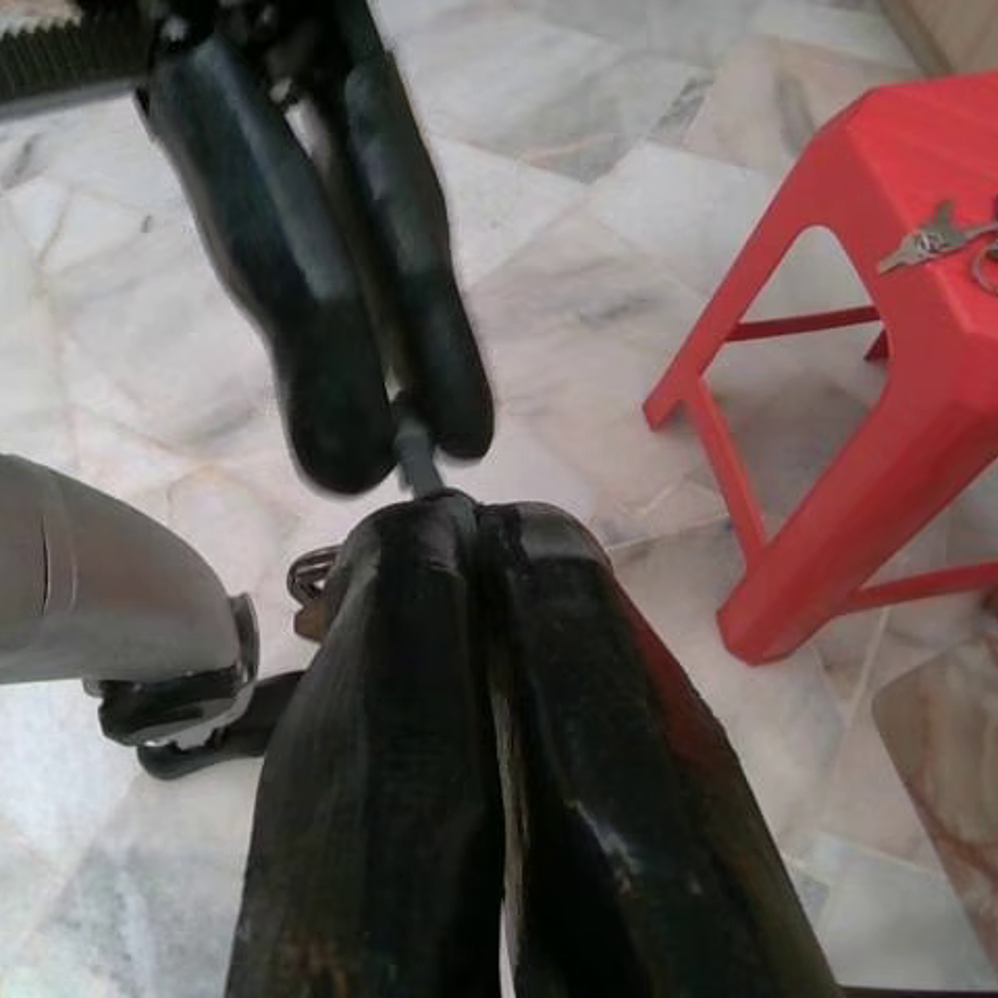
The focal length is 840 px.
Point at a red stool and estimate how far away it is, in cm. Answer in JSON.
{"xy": [990, 369], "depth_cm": 51.6}
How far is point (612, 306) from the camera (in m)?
1.062
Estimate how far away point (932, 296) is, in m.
0.532
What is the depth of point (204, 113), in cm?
10.9
